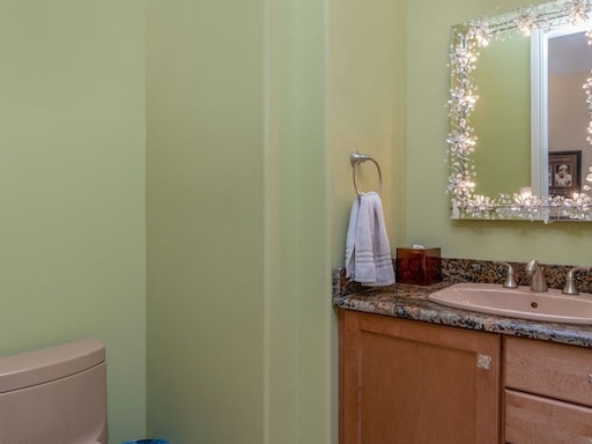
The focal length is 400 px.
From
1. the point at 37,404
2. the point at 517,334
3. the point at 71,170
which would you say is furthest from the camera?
the point at 71,170

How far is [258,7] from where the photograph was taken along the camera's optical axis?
4.22 ft

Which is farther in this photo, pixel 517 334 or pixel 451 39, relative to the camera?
pixel 451 39

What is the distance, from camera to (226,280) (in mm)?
1407

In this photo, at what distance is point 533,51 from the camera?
149 cm

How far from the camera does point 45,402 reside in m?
1.27

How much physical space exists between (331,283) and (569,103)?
43.2 inches

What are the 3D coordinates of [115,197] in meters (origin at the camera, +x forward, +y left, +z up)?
(1.64, 0.72, 0.10)

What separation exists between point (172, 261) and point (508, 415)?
126cm

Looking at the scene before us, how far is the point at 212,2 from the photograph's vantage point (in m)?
1.44

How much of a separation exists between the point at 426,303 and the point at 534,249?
563 mm

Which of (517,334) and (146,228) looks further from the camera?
(146,228)

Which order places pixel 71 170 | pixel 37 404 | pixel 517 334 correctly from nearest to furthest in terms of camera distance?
1. pixel 517 334
2. pixel 37 404
3. pixel 71 170

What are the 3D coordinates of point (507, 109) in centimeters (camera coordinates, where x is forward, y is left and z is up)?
(156, -85, 45)

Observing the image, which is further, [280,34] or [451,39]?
[451,39]

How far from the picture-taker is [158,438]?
5.46ft

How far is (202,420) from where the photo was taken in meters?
1.49

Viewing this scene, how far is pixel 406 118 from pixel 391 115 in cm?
14

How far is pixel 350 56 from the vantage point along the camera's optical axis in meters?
1.43

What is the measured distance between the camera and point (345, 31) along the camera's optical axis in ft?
4.60

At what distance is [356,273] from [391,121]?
75 centimetres

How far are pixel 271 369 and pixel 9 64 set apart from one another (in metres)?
1.32

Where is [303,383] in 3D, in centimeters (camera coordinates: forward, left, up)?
(141, -3, -57)
